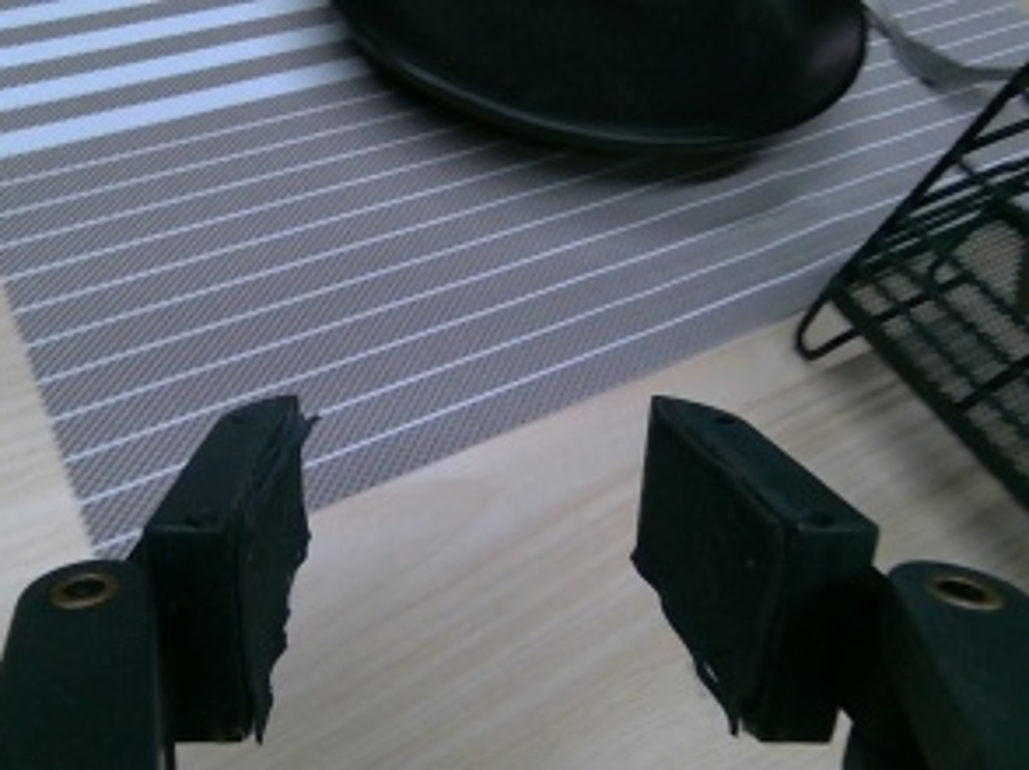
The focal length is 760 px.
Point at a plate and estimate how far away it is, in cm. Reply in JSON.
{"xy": [617, 61], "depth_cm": 28.3}
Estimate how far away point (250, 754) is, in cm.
15.9
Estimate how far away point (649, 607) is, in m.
0.184
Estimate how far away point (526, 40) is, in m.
0.286
